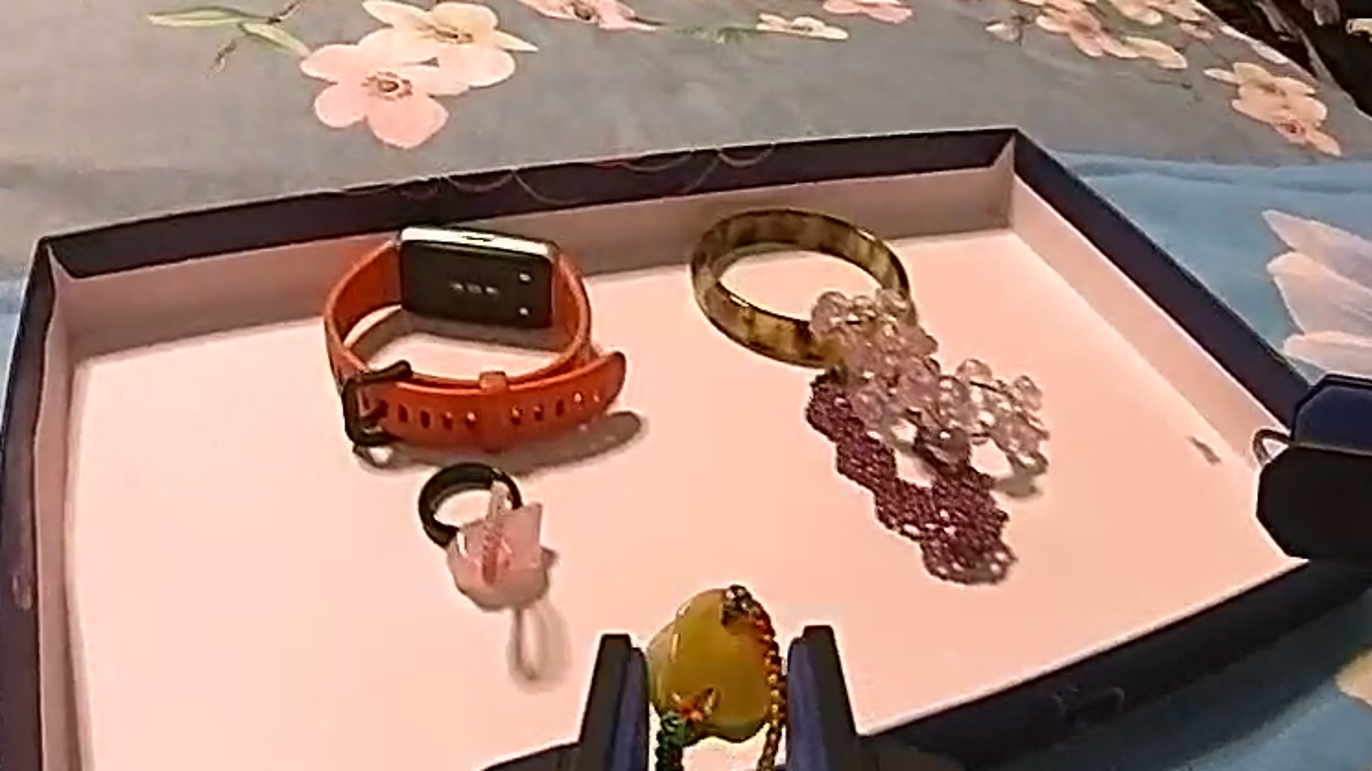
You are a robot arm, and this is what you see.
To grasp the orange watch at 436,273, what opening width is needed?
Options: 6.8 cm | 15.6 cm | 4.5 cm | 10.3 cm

6.8 cm

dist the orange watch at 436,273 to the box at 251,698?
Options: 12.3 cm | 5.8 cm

12.3 cm

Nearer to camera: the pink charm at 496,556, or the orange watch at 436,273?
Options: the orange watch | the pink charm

the pink charm

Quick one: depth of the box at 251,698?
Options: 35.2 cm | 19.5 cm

19.5 cm

